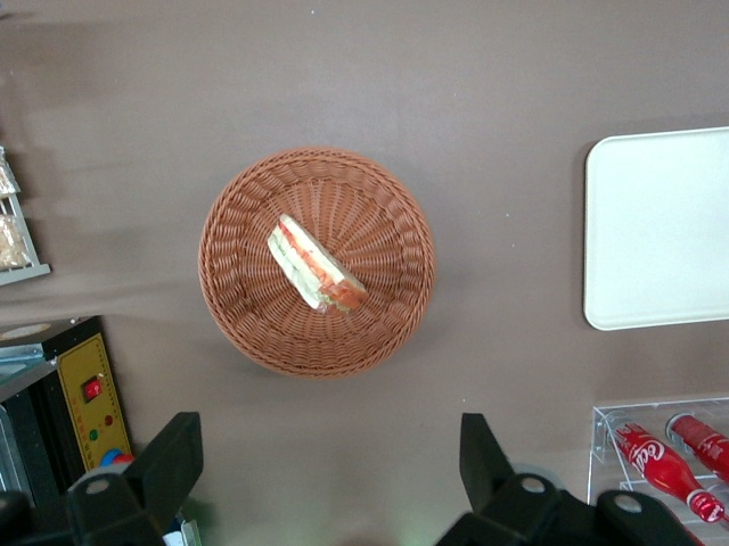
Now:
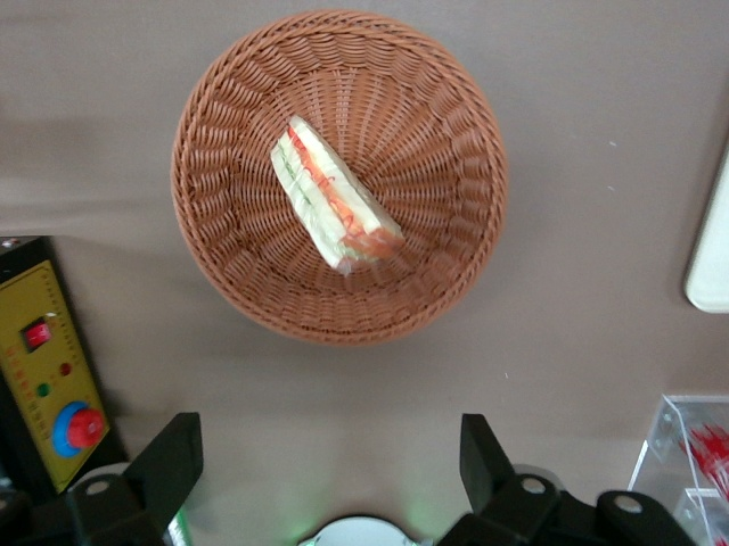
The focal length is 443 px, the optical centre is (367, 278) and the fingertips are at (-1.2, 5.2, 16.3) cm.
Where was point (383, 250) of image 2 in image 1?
[350, 299]
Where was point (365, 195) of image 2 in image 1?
[334, 262]
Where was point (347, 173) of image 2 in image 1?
[321, 247]
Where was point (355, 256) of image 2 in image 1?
[330, 302]
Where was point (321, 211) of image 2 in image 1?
[304, 272]
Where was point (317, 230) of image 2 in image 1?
[302, 285]
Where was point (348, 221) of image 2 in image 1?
[323, 277]
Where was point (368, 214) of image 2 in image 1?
[336, 272]
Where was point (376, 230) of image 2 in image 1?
[342, 281]
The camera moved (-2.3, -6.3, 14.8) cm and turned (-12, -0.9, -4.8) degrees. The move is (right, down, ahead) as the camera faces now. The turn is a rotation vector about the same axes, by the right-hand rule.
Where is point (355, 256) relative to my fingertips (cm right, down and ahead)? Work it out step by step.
Same point in image 1: (330, 302)
Lens distortion: small
Corrected for the turn = (330, 302) rotated by (12, 0.9, 4.8) degrees = (339, 206)
Shift in y = 206 - 256 = -50 px
Pixels from centre = 206 - 278 = -72 px
Depth = (focal length * move down - pixels from centre * move ahead) / shift = (443 * (-6.3) - (-72) * 14.8) / (-50) = (-2790.9 - (-1065.6)) / (-50) = -1725.3 / (-50) = 34.5 cm
Right of the camera = (x - centre x) * depth / focal length = (355 - 367) * 34.5 / 443 = -0.9 cm
Down from the camera = (y - centre y) * depth / focal length = (256 - 278) * 34.5 / 443 = -1.7 cm
Offset = (right, down, depth) - fingertips = (-0.9, -1.7, 34.5) - (-1.2, 5.2, 16.3) = (0.3, -6.9, 18.2) cm
If I closed now, would that point be between the fingertips? no
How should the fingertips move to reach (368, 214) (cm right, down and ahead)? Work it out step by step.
Same point in image 1: (336, 272)
Lens distortion: small
Corrected for the turn = (336, 272) rotated by (12, 0.9, 4.8) degrees = (347, 175)
Shift in y = 175 - 214 = -39 px
Pixels from centre = 175 - 278 = -103 px
Depth = (focal length * move down - pixels from centre * move ahead) / shift = (443 * (-6.3) - (-103) * 14.8) / (-39) = (-2790.9 - (-1524.4)) / (-39) = -1266.5 / (-39) = 32.5 cm
Right of the camera = (x - centre x) * depth / focal length = (368 - 367) * 32.5 / 443 = 0.1 cm
Down from the camera = (y - centre y) * depth / focal length = (214 - 278) * 32.5 / 443 = -4.7 cm
Offset = (right, down, depth) - fingertips = (0.1, -4.7, 32.5) - (-1.2, 5.2, 16.3) = (1.3, -9.9, 16.2) cm
If I closed now, would that point be between the fingertips? no
